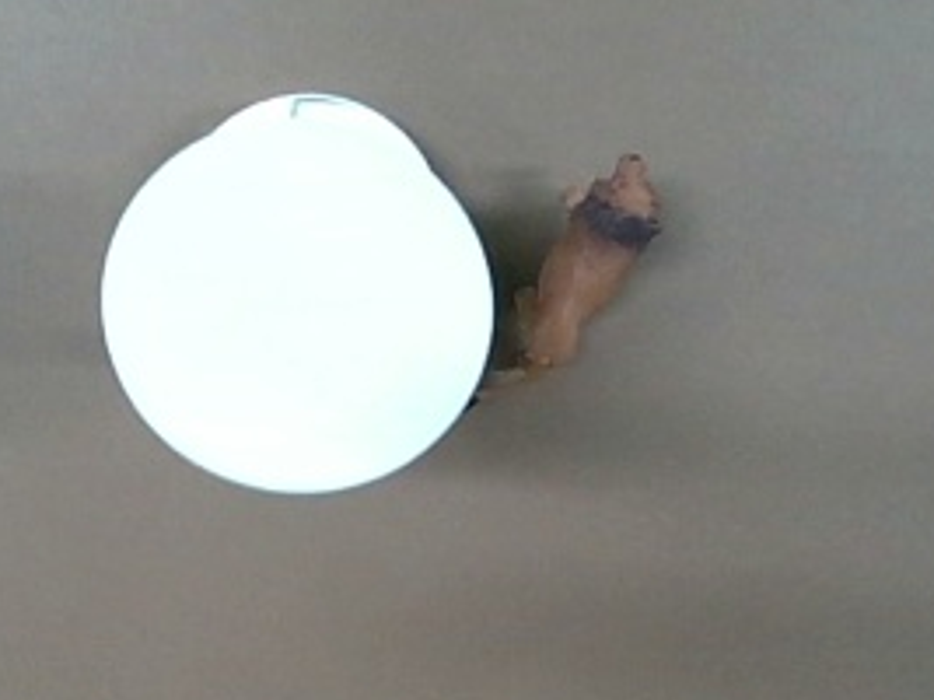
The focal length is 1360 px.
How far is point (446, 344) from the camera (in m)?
0.410
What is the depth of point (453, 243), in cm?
41.3
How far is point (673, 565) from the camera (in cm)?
64.0
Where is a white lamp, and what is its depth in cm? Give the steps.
Position in the image: (295, 302)
Endpoints: (138, 411), (455, 199)
Size in the image = √((455 − 138)² + (411 − 199)²) = 381 px
True size ≈ 11.6 cm
Depth = focal length × true size ÷ size in the image = 1360 × 11.6 ÷ 381 = 41.4 cm
